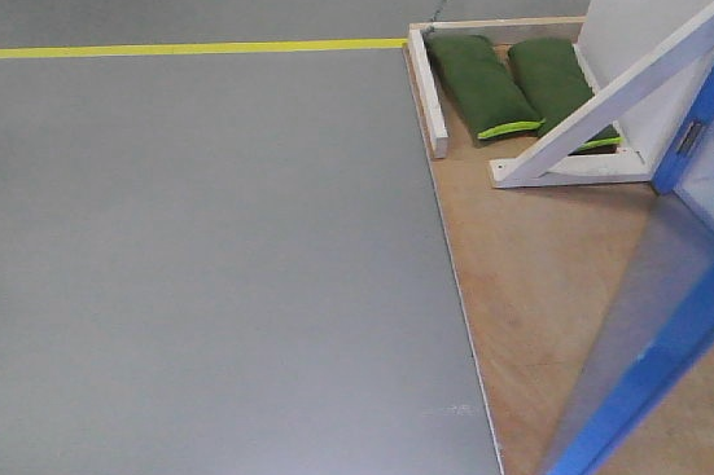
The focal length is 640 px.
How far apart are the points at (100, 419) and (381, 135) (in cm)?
106.1
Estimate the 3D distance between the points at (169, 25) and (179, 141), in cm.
58.3
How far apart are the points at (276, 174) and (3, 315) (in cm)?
76.5
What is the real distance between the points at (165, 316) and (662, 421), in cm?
109.4
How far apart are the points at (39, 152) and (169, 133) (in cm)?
37.7
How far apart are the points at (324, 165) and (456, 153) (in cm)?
37.3
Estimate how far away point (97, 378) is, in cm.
140.4
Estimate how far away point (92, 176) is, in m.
1.793
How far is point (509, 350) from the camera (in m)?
1.409
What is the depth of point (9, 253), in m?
1.629
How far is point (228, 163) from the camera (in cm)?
178.4
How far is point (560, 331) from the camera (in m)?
1.439
